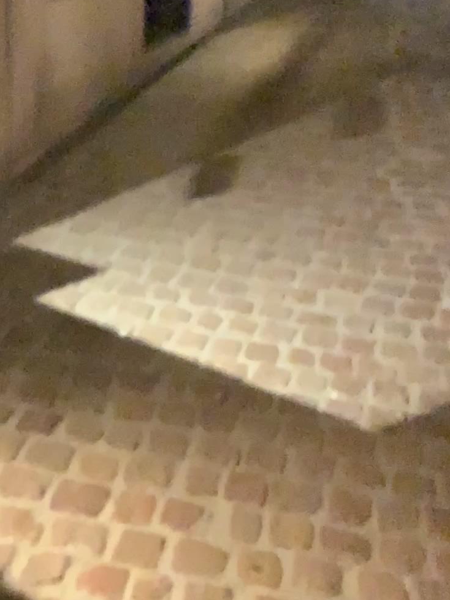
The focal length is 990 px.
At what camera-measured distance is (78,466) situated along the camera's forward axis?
1.98 meters

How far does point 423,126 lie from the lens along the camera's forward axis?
161 inches

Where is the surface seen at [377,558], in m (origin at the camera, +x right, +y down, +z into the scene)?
(0.28, 0.47, 1.82)

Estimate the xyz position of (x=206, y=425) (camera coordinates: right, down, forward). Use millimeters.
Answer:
(-39, 272, 2144)

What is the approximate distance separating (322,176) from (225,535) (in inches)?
76.9

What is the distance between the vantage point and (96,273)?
2.76m

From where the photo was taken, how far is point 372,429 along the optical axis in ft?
7.16

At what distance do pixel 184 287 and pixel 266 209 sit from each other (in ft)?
2.15

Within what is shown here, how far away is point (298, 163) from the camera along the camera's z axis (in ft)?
12.0

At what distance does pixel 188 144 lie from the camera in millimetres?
3784

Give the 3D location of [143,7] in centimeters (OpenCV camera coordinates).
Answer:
(-38, -134, 457)

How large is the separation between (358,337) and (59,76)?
70.7 inches

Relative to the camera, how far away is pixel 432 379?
2.39 m

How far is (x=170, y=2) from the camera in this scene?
487cm

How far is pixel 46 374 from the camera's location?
227 centimetres
